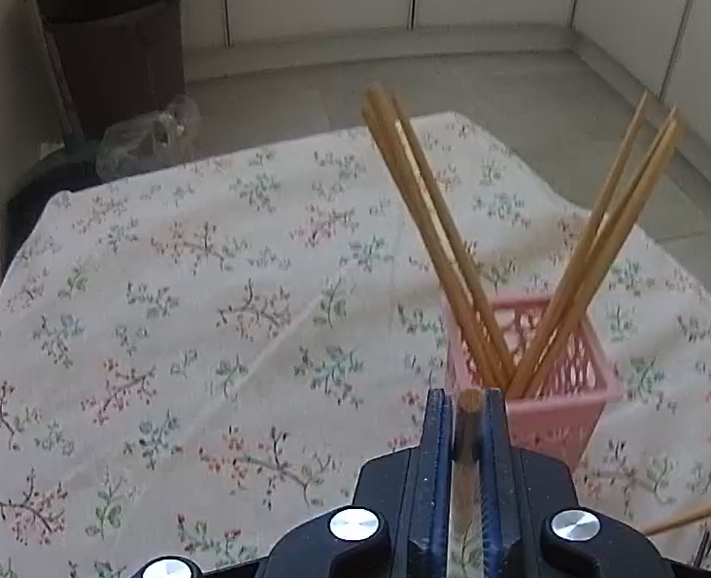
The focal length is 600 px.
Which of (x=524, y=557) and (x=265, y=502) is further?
(x=265, y=502)

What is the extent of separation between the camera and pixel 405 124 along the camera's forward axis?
0.912ft

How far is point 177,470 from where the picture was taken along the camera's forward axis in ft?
1.165

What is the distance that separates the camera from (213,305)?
0.442 metres

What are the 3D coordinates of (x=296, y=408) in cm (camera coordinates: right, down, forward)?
(-4.0, 7.8, 38.7)

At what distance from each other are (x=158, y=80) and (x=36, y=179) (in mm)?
267

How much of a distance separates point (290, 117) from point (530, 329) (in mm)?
921

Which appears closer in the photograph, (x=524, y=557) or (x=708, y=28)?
(x=524, y=557)

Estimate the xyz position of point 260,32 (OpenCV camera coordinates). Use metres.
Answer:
(-0.218, -0.537, 1.187)

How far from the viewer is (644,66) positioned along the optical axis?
1065 mm

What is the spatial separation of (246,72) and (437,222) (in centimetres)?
110.3

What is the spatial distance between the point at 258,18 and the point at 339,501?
42.90 inches

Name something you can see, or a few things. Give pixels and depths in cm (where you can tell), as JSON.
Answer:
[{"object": "desk", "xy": [159, 327], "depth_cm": 43.0}, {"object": "chopstick", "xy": [467, 463]}]

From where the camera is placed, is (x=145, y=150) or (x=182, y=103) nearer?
(x=145, y=150)

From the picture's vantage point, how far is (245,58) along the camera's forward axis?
122.6 centimetres

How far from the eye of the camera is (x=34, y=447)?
36.3cm

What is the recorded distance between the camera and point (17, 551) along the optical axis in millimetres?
310

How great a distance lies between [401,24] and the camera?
1.244 metres
